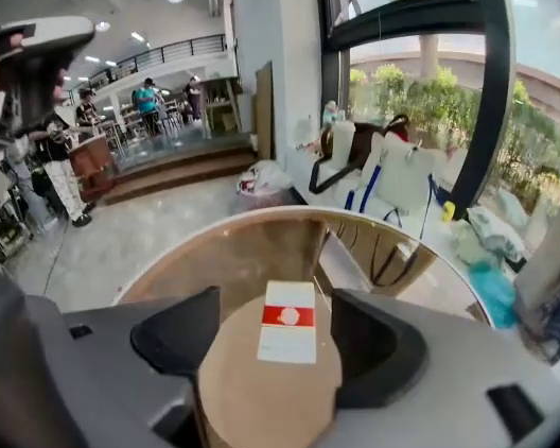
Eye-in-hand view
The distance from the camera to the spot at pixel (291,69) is 688 millimeters.
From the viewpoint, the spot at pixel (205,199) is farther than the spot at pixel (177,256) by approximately 995 millimeters.
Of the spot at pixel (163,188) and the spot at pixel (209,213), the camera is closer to the spot at pixel (209,213).
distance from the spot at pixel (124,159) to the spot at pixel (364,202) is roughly 2850 millimeters
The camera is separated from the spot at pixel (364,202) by 472 millimeters.
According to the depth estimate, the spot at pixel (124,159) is 1594 millimeters from the camera.
